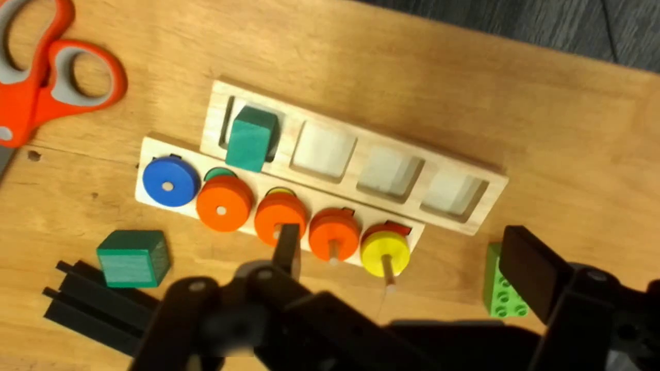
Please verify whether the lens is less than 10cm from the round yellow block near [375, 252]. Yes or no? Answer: No
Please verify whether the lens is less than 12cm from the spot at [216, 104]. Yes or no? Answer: No
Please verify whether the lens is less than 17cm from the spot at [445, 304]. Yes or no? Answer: No
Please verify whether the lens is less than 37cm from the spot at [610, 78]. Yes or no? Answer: Yes
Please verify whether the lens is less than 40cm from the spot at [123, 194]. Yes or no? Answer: Yes
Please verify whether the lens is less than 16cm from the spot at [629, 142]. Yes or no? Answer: No
